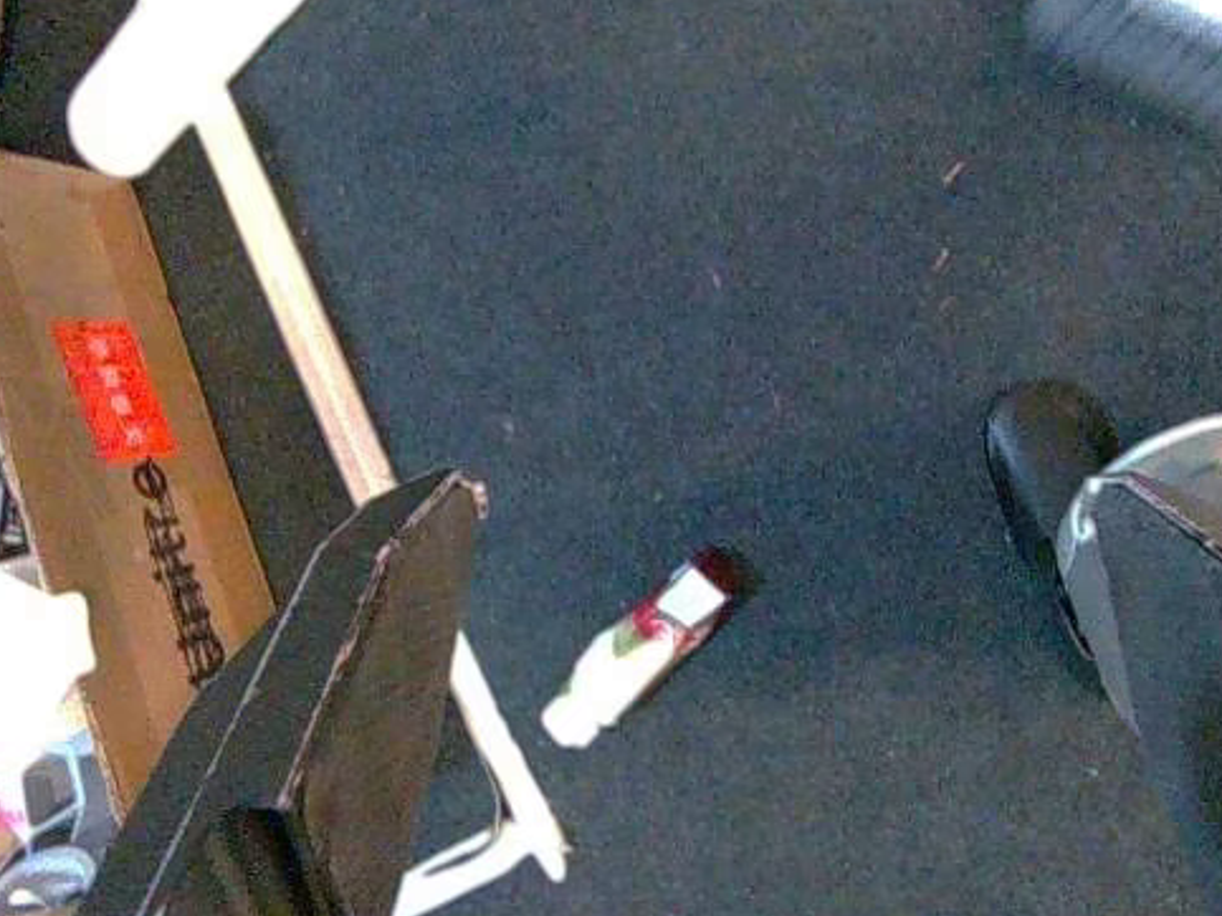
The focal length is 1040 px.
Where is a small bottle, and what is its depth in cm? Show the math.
Pixel: (646, 646)
Endpoints: (550, 734), (730, 560)
Size in pixels = √((730 − 550)² + (734 − 560)²) = 250 px
True size ≈ 16.4 cm
Distance from the camera = focal length × true size ÷ size in pixels = 1040 × 16.4 ÷ 250 = 68.2 cm
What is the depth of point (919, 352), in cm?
63.6
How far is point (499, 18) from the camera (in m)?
0.704
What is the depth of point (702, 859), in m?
0.653
